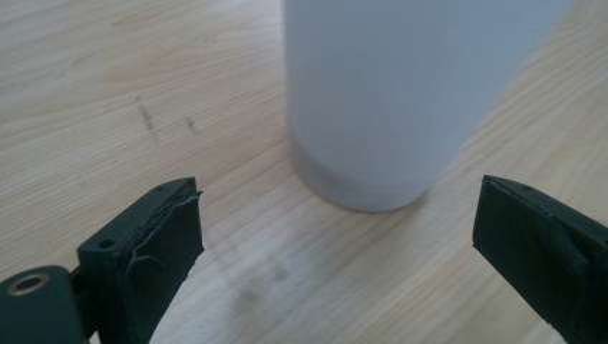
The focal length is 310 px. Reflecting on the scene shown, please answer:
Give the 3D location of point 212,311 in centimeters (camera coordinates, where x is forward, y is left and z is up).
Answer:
(13.2, 3.9, -6.0)

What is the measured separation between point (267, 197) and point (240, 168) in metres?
0.023

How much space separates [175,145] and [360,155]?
0.356 ft

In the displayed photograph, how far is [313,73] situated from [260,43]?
0.134 metres

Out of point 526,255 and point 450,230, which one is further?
point 450,230

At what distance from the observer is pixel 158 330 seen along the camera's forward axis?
0.422 feet

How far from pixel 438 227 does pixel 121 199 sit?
16.0cm

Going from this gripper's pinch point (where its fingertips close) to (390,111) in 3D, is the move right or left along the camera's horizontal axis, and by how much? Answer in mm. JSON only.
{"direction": "right", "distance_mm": 18}

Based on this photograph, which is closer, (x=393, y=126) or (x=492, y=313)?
(x=393, y=126)

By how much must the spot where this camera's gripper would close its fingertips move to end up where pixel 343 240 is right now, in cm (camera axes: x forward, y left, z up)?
(3.5, -0.9, -2.5)

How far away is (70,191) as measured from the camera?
0.159 meters

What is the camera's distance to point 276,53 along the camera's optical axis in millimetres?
214

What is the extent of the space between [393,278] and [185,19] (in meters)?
0.227

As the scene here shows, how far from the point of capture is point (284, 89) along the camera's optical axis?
7.78 inches

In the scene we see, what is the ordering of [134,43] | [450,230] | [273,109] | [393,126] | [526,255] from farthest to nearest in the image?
[134,43], [273,109], [450,230], [393,126], [526,255]

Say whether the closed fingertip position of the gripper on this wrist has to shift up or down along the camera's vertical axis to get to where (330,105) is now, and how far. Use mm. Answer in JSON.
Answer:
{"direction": "up", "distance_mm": 31}

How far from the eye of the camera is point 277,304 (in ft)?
0.441

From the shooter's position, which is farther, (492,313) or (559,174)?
(559,174)

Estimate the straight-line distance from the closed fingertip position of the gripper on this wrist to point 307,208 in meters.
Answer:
0.045

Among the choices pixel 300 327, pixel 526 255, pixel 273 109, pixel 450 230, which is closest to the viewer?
pixel 526 255

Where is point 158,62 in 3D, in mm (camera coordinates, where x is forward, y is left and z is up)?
(208, 98, 74)

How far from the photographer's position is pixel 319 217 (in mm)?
155

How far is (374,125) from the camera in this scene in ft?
0.351

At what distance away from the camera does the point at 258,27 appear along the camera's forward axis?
228 mm

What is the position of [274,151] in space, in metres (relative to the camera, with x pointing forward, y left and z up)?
(0.174, 0.017, 0.012)

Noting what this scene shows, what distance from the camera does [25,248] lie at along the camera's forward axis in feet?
0.473

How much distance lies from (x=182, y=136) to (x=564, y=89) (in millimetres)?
242
